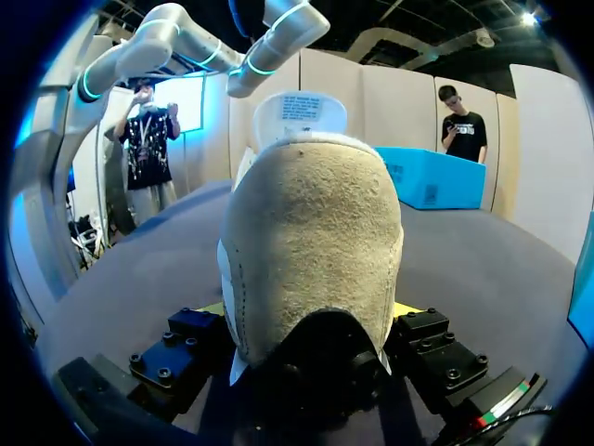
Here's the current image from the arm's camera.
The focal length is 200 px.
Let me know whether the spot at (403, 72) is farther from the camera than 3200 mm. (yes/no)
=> no
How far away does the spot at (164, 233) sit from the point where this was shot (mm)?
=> approx. 282 mm
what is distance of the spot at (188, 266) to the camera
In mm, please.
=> approx. 199 mm
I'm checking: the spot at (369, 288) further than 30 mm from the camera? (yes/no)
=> yes
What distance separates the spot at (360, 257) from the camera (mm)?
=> approx. 60 mm
